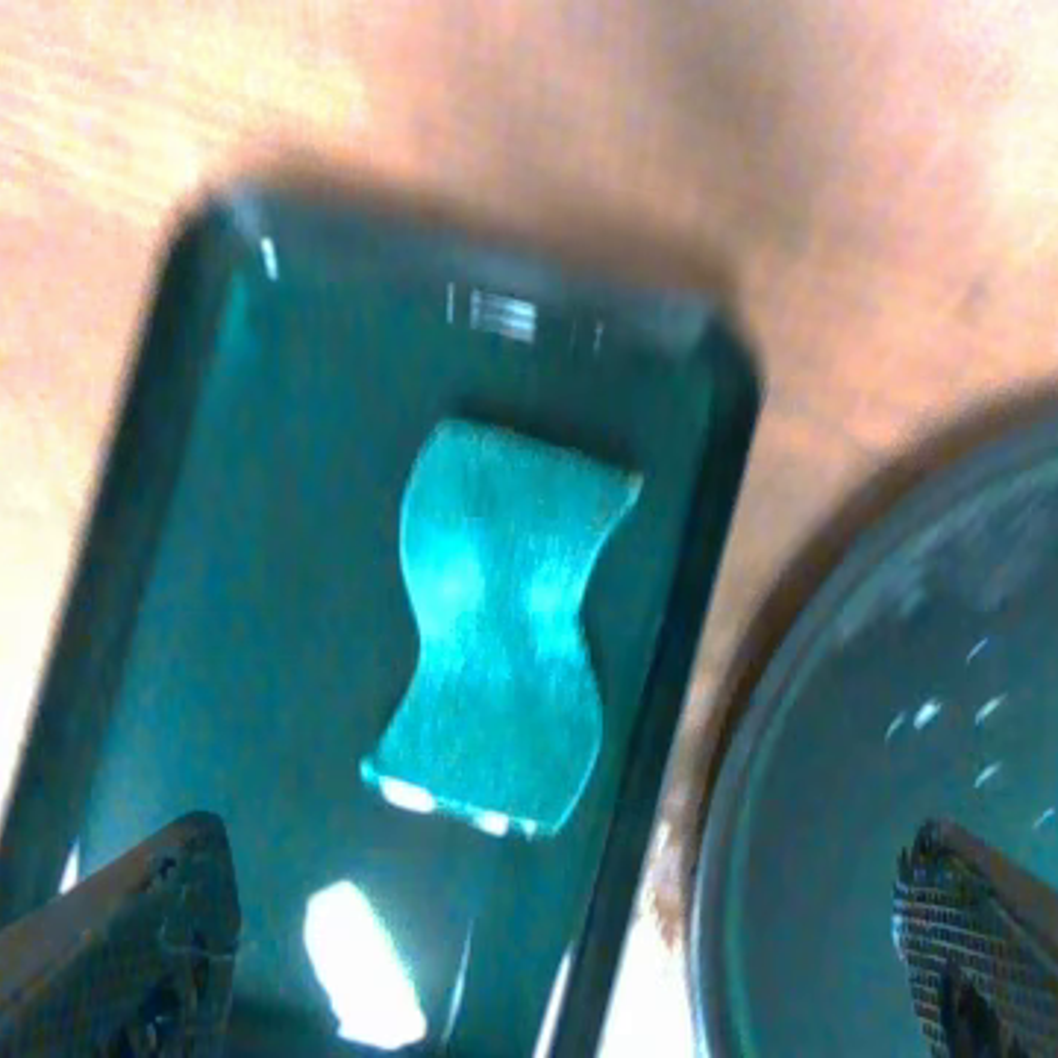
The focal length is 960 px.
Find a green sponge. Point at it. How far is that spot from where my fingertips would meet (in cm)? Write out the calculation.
Where the fingertips would meet: pixel (558, 868), depth ≈ 9.5 cm
Green sponge: pixel (512, 512), depth ≈ 30.8 cm
Forward = object depth − fingertip depth = 30.8 − 9.5 = 21.3 cm
Right of the fingertips ≈ -1.7 cm
Down from the fingertips ≈ -4.0 cm
Straight-line distance = √(forward² + right² + down²) = √(21.3² + (-1.7)² + (-4.0)²) = 21.7 cm
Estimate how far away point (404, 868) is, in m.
0.32
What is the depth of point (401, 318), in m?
0.33
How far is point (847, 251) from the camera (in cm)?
34.5
